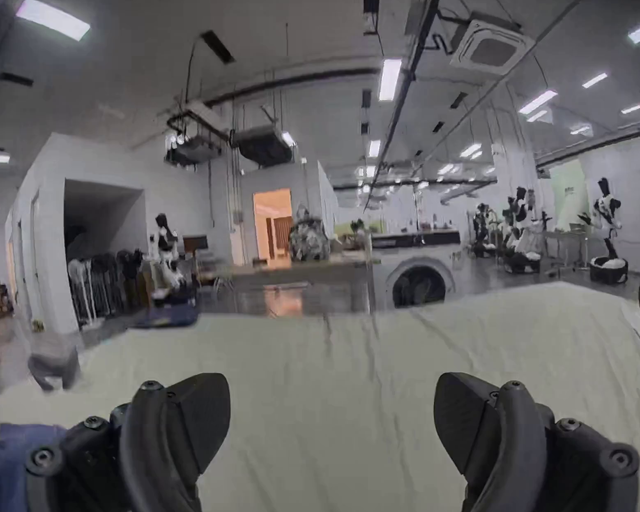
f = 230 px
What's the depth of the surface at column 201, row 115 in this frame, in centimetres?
About 352.6 cm
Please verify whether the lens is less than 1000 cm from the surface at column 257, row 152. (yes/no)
Yes
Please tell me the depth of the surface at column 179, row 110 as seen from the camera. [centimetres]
About 406.8 cm
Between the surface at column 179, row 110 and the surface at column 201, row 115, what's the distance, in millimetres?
About 1349 mm
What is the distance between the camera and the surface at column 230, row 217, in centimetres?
About 602.2 cm
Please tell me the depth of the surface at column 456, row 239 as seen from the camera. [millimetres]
About 1302 mm
